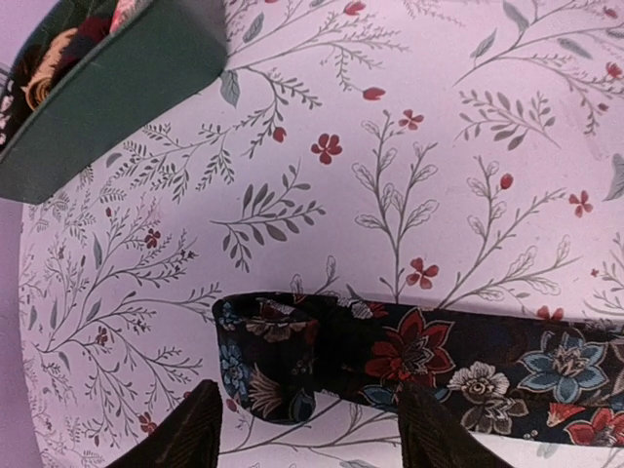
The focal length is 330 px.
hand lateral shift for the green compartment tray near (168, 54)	8.6 cm left
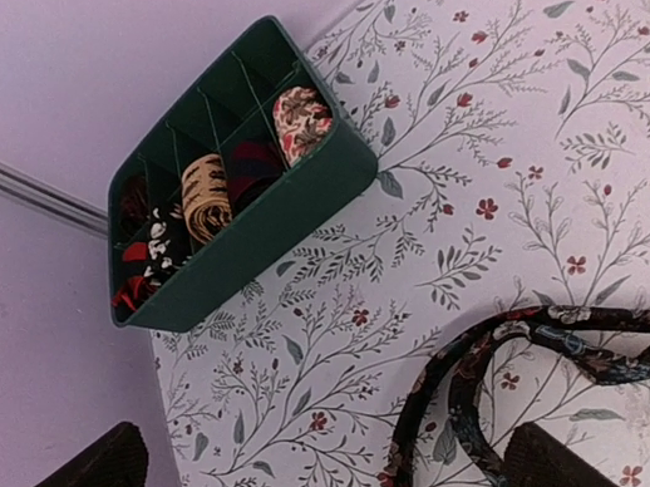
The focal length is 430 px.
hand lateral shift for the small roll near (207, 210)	10.8 cm left
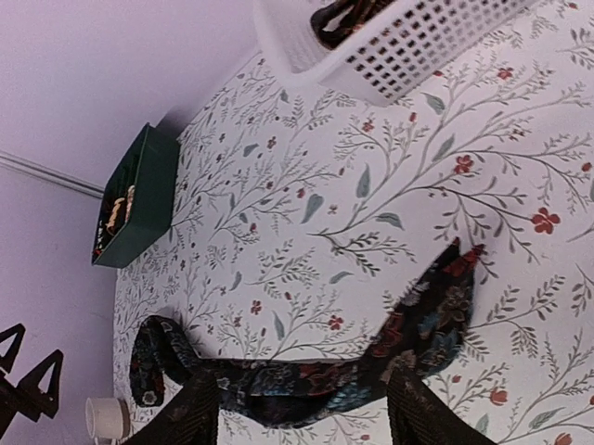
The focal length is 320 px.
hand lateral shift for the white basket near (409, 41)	8.2 cm right
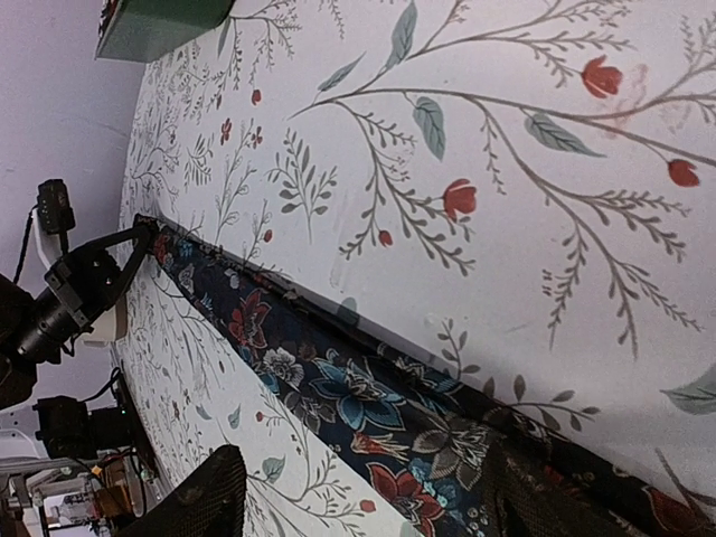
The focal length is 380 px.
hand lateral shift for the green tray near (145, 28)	17.6 cm left
